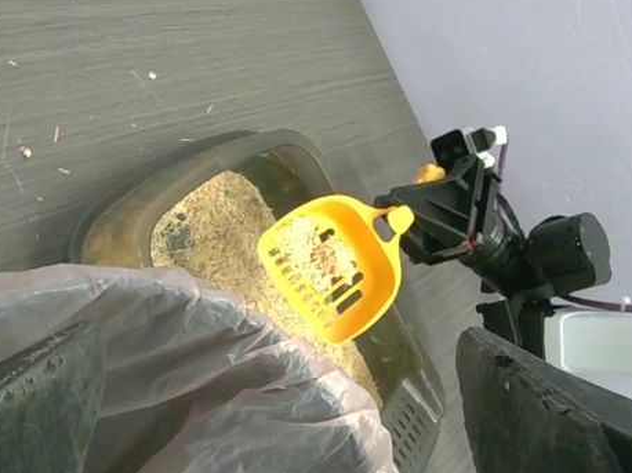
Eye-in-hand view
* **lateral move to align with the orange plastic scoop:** 31 millimetres right
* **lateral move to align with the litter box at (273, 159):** 11 millimetres left
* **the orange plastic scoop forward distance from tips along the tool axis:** 223 millimetres
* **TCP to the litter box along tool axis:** 322 millimetres
